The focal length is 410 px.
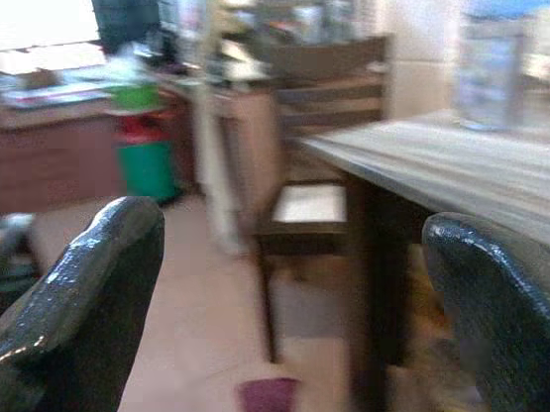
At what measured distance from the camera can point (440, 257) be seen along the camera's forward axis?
9.4 cm

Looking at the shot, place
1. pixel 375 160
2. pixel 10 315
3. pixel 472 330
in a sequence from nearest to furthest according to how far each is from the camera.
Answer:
1. pixel 10 315
2. pixel 472 330
3. pixel 375 160

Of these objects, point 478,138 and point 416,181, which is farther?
point 478,138

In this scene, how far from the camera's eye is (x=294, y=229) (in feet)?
2.98

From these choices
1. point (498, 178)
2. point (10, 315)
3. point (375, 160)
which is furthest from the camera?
point (375, 160)

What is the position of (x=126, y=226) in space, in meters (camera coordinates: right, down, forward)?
(-0.030, 0.004, 0.081)

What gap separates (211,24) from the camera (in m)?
1.14

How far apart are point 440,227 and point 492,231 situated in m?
0.01

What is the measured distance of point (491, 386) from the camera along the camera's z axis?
0.248ft

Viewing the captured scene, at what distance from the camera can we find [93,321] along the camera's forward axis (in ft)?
0.21

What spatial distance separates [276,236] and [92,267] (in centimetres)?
83.6

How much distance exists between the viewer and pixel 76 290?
0.06 meters

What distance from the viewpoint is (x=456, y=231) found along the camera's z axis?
0.09m

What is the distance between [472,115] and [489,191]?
235 mm

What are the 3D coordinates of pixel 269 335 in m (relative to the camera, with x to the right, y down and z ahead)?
(-0.015, 0.328, 1.040)

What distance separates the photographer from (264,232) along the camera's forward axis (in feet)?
2.99

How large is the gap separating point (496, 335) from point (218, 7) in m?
1.22

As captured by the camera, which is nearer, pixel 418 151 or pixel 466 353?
pixel 466 353

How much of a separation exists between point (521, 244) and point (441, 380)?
3.091 feet

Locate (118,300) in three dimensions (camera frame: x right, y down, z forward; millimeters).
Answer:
(-28, 17, 72)

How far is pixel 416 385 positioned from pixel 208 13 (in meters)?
1.12

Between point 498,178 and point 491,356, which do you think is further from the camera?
point 498,178

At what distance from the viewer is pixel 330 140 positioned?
22.77 inches
